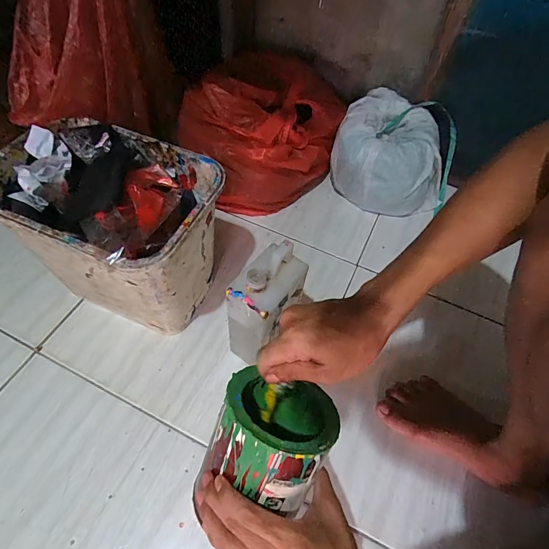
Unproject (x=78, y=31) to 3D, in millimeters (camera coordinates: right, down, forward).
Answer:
(-241, -298, 440)

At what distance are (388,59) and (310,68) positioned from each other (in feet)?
0.590

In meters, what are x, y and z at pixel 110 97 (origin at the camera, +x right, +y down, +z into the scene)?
(-0.236, -0.256, 0.517)

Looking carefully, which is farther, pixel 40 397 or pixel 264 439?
pixel 40 397

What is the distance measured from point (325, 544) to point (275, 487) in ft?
0.202

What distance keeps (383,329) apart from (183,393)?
0.354 metres

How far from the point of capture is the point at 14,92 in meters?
0.484

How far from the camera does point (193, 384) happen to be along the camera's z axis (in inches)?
21.44

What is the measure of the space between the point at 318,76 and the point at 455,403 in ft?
2.519

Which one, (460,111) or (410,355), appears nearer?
(410,355)

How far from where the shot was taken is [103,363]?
0.553 meters

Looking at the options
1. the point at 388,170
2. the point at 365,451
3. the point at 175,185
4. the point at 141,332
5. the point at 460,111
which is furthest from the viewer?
the point at 460,111

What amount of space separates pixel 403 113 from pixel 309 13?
1.122 ft

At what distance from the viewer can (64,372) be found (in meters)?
0.542

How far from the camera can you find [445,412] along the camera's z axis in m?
0.522

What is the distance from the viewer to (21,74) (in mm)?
476

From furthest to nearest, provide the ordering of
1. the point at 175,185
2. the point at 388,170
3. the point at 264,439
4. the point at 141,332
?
the point at 388,170 → the point at 141,332 → the point at 175,185 → the point at 264,439

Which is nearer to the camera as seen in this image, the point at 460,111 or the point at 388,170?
the point at 388,170

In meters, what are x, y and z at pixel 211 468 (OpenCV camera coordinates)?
(-0.058, 0.178, 0.329)

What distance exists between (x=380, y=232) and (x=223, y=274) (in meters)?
0.332

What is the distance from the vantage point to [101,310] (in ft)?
1.966

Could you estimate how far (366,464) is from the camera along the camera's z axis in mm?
502

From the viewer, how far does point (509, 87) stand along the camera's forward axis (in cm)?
70.0
